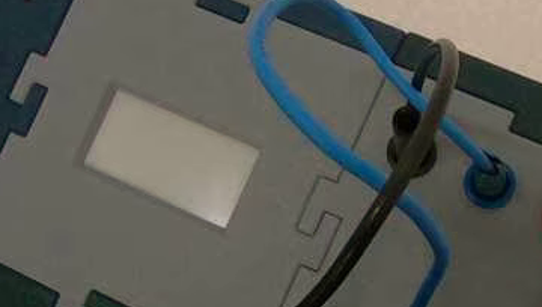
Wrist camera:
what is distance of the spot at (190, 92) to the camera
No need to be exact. Roughly 200 millimeters
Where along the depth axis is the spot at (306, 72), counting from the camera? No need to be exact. Roughly 192 millimeters
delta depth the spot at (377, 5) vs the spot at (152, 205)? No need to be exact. Roughly 88 millimeters
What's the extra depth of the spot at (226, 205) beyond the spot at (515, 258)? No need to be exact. Roughly 26 millimeters
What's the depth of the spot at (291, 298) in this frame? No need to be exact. Roughly 179 millimeters
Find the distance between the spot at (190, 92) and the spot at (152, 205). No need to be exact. Roughly 36 millimeters
